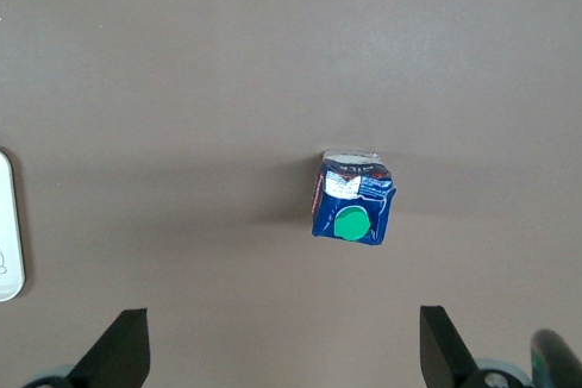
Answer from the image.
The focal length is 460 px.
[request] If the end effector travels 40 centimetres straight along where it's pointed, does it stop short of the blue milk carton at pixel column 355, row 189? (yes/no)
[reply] No
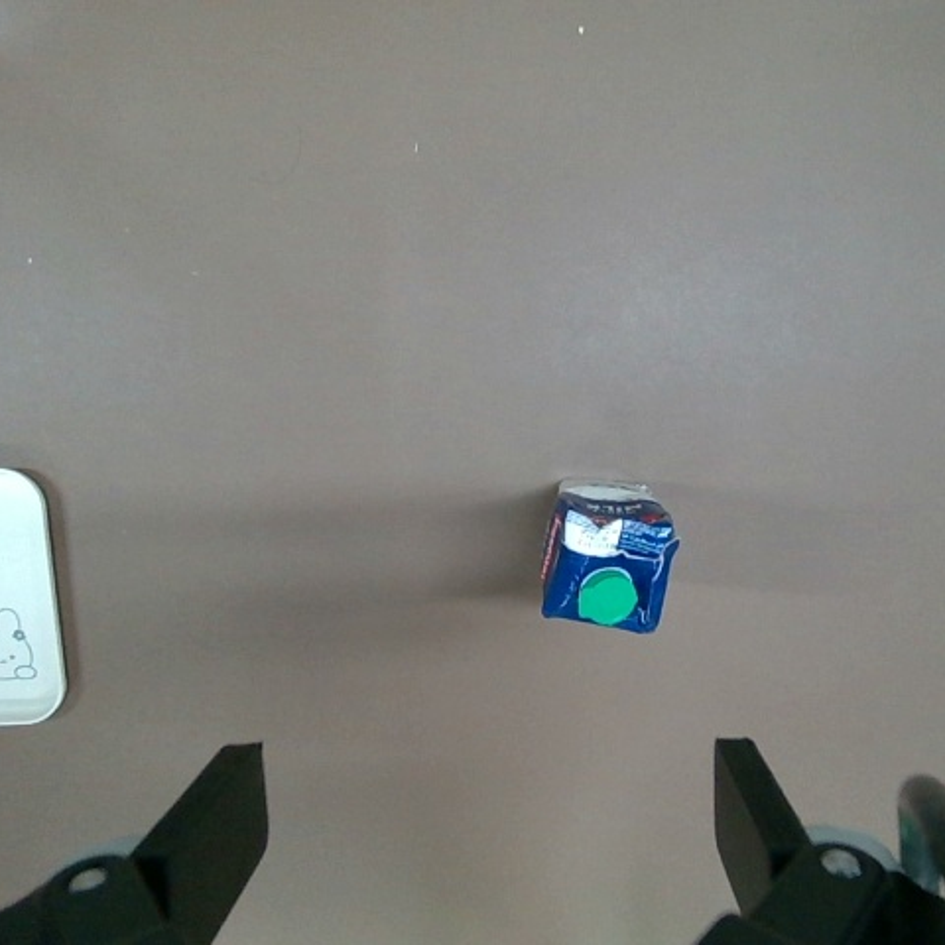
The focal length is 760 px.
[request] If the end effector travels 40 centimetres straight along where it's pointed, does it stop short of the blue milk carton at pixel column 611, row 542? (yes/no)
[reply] No
